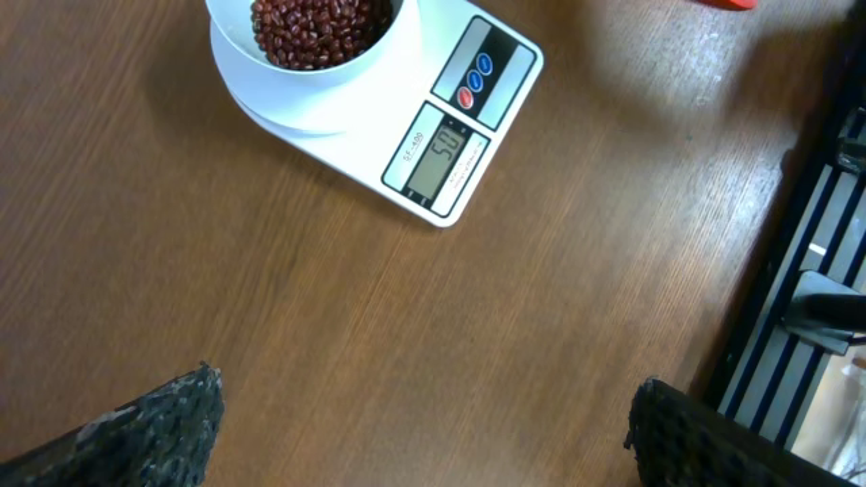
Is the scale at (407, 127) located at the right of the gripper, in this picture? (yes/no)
No
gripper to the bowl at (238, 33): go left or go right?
Left
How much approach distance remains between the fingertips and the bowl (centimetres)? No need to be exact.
Around 23 centimeters
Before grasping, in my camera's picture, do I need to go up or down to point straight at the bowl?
Up
